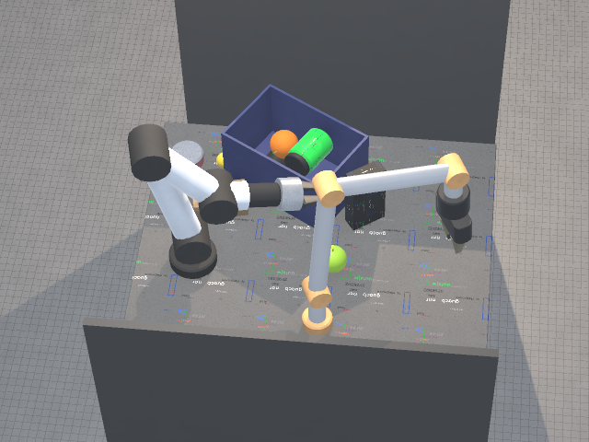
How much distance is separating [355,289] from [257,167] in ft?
1.27

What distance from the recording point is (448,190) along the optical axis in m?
3.72

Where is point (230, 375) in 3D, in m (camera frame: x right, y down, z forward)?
(-0.139, 0.334, 3.671)

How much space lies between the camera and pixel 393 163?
4280 millimetres

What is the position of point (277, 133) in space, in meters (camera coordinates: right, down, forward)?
(-0.042, -0.217, 4.176)

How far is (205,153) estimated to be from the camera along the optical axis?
4.31m

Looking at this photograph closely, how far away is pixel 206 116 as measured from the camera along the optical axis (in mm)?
4812

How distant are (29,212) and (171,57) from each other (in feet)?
2.45

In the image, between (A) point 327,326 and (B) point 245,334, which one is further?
(A) point 327,326

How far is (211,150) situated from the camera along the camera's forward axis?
431.9 cm

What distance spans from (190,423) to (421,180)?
0.77 metres

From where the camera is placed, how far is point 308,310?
3921 mm

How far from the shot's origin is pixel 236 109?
477.4 cm

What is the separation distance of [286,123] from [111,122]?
3.810 feet

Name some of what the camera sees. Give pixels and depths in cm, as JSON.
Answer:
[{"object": "box", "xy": [364, 203], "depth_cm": 409.1}]

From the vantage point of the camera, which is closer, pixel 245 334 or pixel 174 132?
pixel 245 334

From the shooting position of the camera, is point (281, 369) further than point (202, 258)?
No

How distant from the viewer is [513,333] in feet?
15.70
